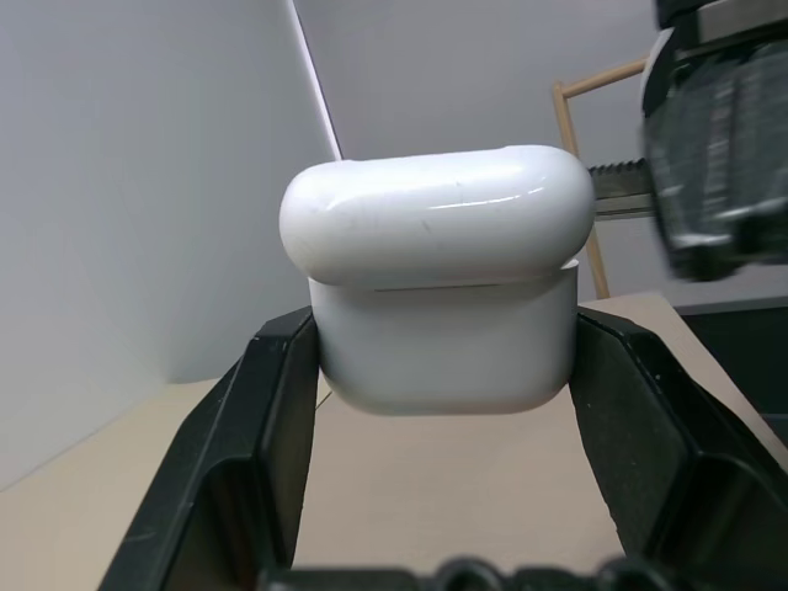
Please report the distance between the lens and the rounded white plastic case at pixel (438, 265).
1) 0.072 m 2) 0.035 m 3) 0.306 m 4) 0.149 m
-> 1)
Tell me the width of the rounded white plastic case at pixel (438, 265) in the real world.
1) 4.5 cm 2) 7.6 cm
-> 1)
